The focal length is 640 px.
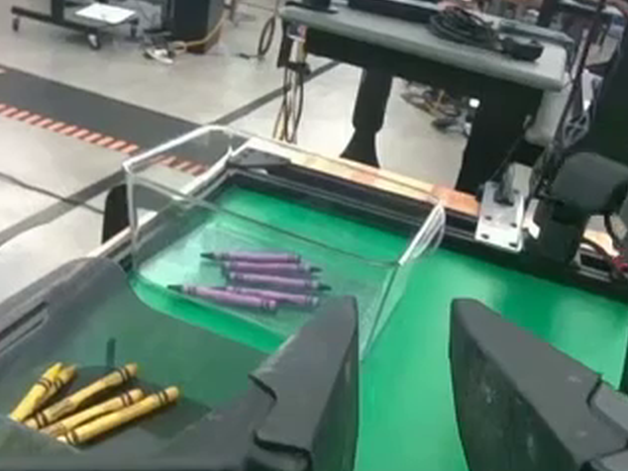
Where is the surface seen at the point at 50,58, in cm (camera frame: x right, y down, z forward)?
(-150.6, -102.0, 371.5)

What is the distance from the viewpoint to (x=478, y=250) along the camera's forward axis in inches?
27.06

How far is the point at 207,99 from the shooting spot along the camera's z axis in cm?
357.0

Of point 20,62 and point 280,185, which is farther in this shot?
point 20,62

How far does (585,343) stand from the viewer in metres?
0.577

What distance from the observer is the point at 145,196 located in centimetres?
55.7

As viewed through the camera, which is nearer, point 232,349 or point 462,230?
point 232,349

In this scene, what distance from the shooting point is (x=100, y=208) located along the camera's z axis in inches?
93.21

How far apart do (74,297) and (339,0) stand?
903 mm

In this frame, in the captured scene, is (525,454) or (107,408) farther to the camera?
(107,408)

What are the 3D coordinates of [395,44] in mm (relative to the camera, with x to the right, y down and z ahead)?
(127, -298, 985)

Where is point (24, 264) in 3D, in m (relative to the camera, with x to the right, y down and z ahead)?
(-0.875, 0.085, 1.994)

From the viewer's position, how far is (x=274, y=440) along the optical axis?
61 mm

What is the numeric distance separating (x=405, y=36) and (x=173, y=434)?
0.763 m

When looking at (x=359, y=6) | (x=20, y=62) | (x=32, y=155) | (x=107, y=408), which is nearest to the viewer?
(x=107, y=408)

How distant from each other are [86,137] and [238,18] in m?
2.604

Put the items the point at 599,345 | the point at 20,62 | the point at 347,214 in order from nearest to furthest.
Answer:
1. the point at 599,345
2. the point at 347,214
3. the point at 20,62

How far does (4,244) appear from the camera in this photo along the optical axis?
2071 mm

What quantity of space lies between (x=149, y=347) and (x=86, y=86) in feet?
10.828

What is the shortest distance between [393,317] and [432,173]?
261.4 cm

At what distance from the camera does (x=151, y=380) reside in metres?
0.441

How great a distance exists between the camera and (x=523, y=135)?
0.955 m
